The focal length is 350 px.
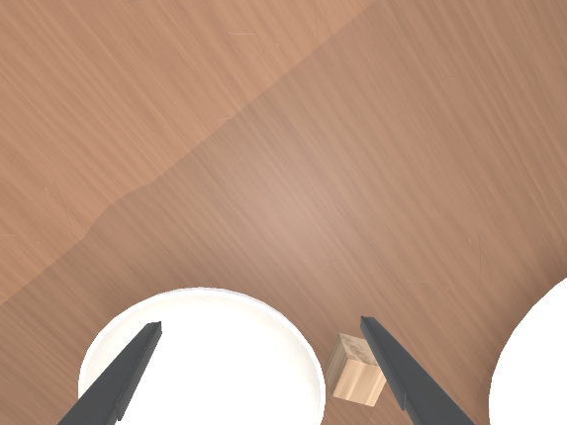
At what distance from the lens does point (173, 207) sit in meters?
0.226

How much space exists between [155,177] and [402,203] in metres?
0.163

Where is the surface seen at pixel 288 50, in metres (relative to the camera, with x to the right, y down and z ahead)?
(0.003, -0.096, 0.208)

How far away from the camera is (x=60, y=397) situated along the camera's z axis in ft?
0.842

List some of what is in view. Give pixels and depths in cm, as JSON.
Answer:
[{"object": "bowl", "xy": [213, 378], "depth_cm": 25.5}, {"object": "block", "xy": [353, 371], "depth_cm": 22.9}]

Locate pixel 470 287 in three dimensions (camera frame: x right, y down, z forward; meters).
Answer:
(0.135, 0.054, 0.253)

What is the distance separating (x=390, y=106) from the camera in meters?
0.219

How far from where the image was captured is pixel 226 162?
0.221 m

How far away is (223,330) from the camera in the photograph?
246 mm

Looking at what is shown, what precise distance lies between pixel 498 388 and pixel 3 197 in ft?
1.203

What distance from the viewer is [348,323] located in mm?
255

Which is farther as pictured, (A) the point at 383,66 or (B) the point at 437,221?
(B) the point at 437,221

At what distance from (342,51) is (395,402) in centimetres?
26.0

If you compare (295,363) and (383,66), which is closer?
(383,66)

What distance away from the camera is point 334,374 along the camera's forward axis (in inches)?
9.41

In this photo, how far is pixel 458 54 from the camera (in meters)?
0.214

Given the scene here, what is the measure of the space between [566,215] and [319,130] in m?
0.181
